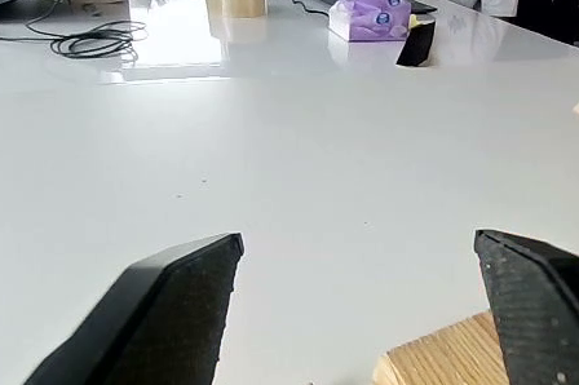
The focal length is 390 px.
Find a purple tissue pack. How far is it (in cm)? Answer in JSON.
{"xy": [372, 16], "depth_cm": 65.6}
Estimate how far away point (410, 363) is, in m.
0.184
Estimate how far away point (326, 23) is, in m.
0.780
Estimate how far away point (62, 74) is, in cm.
48.3
